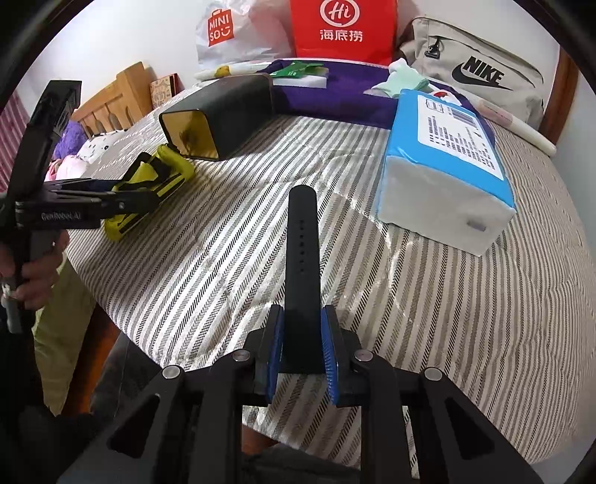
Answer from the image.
Can you tell if the spot at (215,107) is closer to the camera than the spot at (431,131)? Write 1 for yes and 0 for no. 0
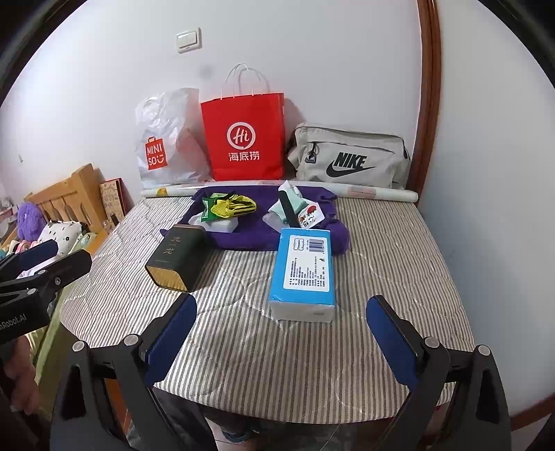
Can you tell if the spot at (399,74) is closer to the camera than the spot at (165,286)? Write 1 for yes and 0 for no. 0
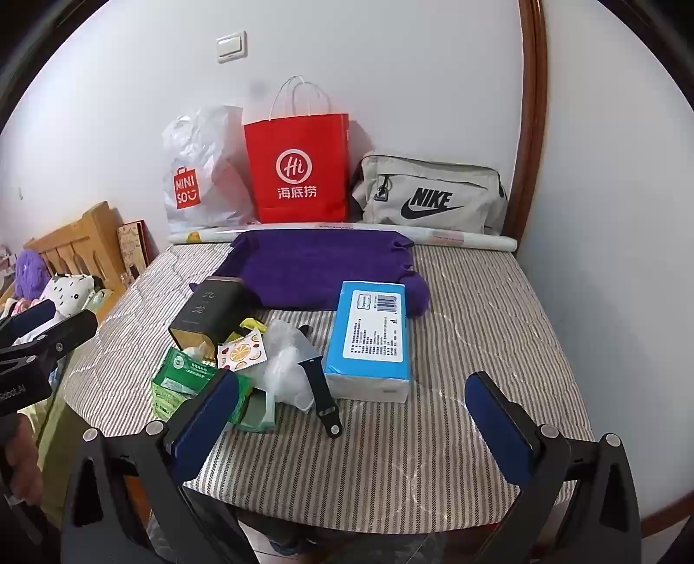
Can you tell if the spot at (138,205) is closer to the camera than the spot at (289,89)? Write 1 for yes and 0 for no. 0
